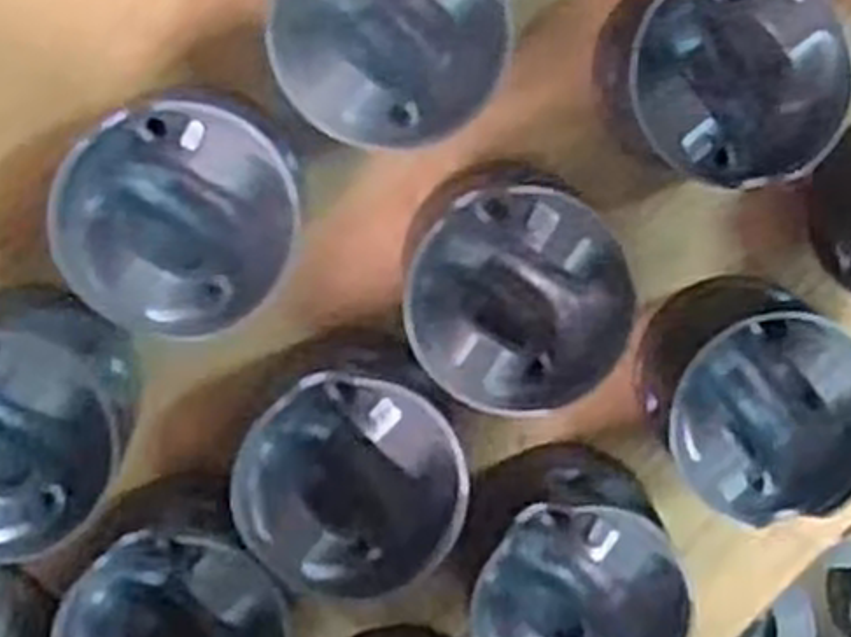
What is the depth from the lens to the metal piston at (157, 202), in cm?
52.7
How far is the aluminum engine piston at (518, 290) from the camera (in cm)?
55.2
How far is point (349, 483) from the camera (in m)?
0.520
